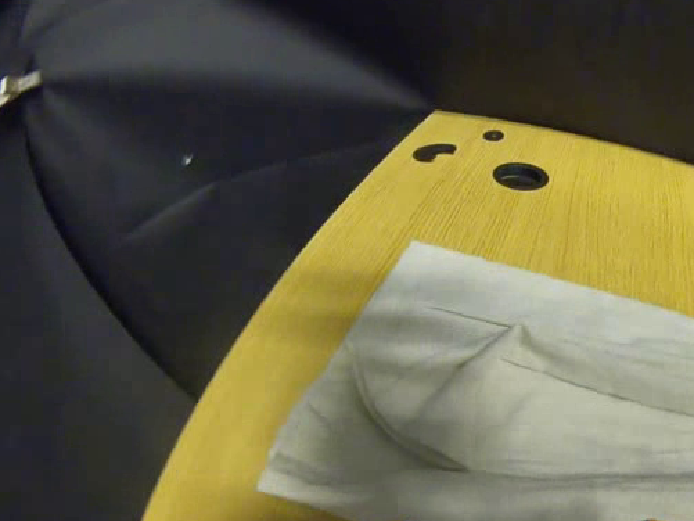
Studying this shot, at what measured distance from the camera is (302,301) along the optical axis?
308 mm

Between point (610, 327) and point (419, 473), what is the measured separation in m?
0.162

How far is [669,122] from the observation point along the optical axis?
1.266 ft

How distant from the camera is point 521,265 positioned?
0.309 metres

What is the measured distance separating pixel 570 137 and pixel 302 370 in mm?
446

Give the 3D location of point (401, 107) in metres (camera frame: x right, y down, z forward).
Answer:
(0.054, -0.230, 0.562)

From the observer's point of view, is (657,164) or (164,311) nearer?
(657,164)

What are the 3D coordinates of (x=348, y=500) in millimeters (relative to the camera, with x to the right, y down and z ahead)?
(-9, 126, 185)

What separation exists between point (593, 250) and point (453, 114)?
13.09 inches

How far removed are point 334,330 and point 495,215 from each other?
18.4cm

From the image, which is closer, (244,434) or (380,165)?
(244,434)

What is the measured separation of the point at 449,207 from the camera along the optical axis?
0.382 m

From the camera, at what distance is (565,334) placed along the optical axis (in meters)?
0.241

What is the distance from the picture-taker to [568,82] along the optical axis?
0.423 metres

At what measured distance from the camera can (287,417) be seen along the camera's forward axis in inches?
9.10

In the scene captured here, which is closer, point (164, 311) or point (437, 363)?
point (437, 363)

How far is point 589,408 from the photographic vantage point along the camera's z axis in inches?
7.74

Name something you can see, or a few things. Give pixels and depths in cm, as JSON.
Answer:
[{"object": "trousers", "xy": [642, 437], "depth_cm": 17.4}]
